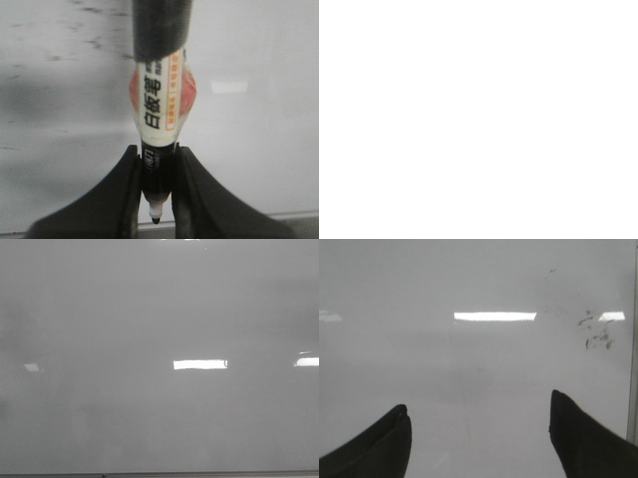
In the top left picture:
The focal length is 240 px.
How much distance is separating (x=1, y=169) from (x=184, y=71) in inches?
7.50

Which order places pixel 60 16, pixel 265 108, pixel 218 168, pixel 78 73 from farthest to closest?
pixel 218 168 → pixel 265 108 → pixel 78 73 → pixel 60 16

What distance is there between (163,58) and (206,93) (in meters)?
0.089

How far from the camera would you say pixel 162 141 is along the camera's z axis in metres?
0.093

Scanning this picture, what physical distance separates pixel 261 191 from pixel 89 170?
0.581 ft

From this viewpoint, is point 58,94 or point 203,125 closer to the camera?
point 58,94

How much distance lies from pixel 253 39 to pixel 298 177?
0.579 ft

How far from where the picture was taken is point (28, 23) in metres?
0.119

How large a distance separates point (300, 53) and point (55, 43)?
0.448 ft

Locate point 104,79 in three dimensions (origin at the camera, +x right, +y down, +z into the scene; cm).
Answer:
(-3.3, -1.7, 14.6)

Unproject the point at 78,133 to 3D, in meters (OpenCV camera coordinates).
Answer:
(-0.059, 0.018, 0.177)

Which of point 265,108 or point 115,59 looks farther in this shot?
point 265,108

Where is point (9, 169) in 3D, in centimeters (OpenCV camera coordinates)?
(-12.3, 5.0, 20.1)

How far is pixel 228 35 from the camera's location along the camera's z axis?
0.432ft

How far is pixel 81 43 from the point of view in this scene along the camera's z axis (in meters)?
0.128

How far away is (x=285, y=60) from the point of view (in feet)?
0.478

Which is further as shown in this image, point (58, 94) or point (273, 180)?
point (273, 180)

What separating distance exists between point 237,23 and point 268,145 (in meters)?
0.119

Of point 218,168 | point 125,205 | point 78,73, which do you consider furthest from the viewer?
point 218,168

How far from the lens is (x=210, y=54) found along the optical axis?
139mm

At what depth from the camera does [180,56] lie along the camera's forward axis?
7.7 centimetres

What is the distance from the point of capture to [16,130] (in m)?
0.169

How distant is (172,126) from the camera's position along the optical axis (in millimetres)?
91
